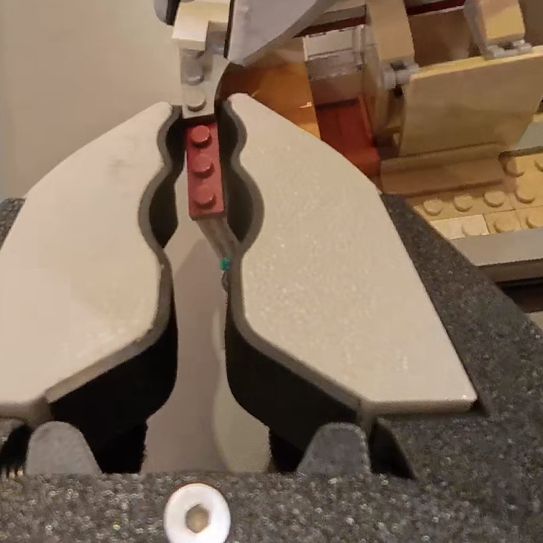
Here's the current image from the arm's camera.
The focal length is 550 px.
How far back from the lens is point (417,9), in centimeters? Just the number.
13.0
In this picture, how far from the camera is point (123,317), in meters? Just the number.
0.075
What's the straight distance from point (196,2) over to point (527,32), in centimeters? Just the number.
8.8
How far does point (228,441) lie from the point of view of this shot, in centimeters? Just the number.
16.6
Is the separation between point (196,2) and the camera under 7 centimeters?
No.
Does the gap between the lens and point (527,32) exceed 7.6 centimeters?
Yes.
